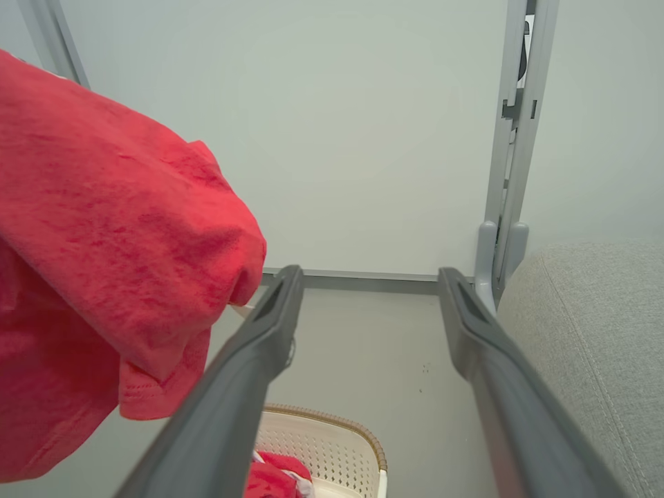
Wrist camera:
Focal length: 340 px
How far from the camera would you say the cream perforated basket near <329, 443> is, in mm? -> roughly 501 mm
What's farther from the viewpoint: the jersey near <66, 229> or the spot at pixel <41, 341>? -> the spot at pixel <41, 341>
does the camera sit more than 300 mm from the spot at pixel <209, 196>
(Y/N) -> N
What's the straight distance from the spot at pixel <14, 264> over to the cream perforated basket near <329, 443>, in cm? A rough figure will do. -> roughly 46 cm
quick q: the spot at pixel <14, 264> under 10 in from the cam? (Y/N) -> Y
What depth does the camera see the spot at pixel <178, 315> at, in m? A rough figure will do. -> roughly 0.18 m
